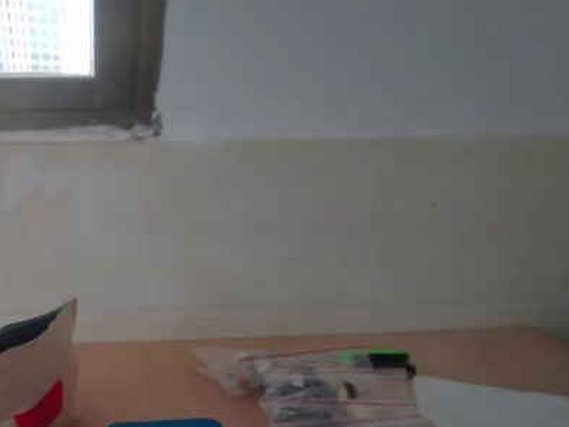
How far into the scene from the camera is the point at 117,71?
0.553 metres

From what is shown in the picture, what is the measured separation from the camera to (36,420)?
0.320m

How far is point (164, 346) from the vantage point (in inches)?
23.80

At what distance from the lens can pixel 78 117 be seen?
551 millimetres

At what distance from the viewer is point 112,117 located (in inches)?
22.22

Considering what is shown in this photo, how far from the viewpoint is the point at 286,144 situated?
0.656 metres

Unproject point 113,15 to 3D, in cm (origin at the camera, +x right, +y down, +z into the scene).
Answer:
(-17.2, -25.8, 53.6)

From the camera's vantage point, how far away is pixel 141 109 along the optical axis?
573mm

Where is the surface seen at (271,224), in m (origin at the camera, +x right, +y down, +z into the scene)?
(-0.014, 0.018, 0.661)

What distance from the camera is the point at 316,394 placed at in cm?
54.0

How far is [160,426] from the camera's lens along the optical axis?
17.01 inches
